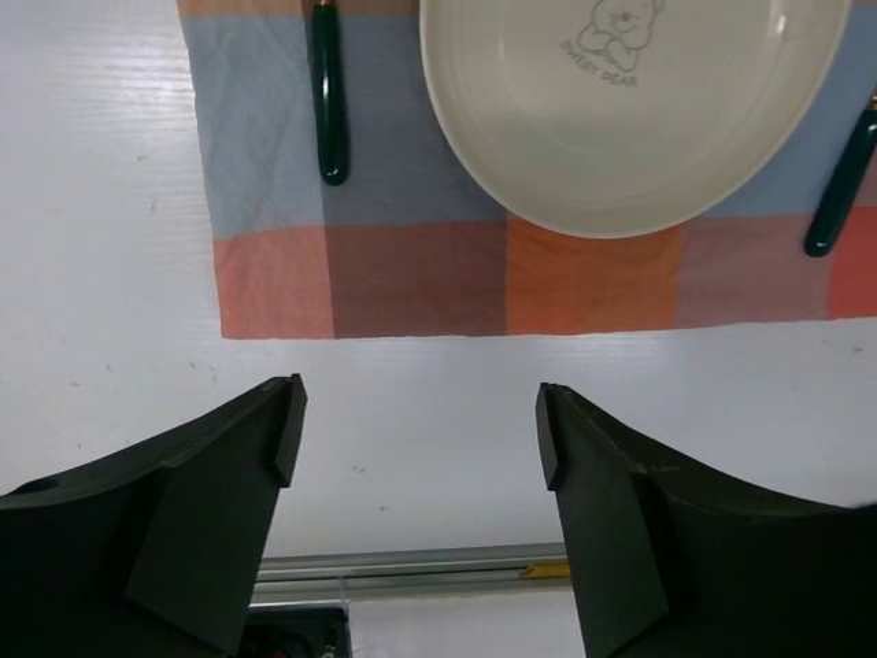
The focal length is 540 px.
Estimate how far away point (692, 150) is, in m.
0.290
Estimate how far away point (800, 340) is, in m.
0.356
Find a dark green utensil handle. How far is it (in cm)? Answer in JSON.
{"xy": [326, 71], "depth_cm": 25.6}
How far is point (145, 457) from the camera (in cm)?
9.0
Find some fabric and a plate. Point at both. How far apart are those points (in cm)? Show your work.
Fabric: pixel (406, 250), depth ~ 30.7 cm
Plate: pixel (607, 117), depth ~ 28.0 cm
Offset in the image plane ~ 12.6 cm
Depth offset = 30.7 - 28.0 = 2.7 cm
Total distance = sqrt(offset in the image plane**2 + depth offset**2) = sqrt(12.6**2 + 2.7**2) = 12.9 cm
